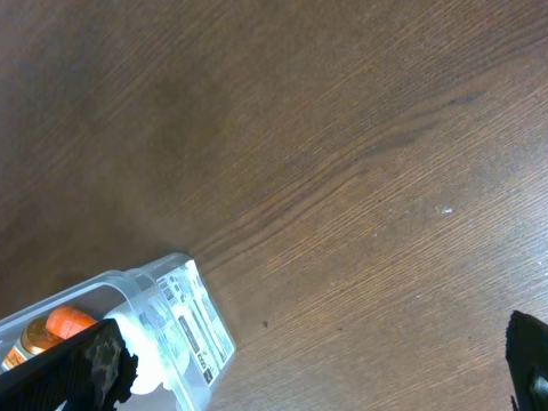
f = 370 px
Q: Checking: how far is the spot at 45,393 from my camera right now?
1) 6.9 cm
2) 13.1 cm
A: 1) 6.9 cm
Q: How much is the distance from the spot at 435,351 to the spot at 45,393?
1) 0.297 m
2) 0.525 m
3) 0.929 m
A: 1) 0.297 m
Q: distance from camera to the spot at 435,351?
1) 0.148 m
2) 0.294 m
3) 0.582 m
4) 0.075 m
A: 2) 0.294 m
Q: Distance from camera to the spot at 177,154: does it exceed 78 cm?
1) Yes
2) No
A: 2) No
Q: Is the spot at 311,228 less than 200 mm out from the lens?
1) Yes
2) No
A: 2) No
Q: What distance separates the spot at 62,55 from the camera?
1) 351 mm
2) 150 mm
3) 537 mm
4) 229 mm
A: 1) 351 mm
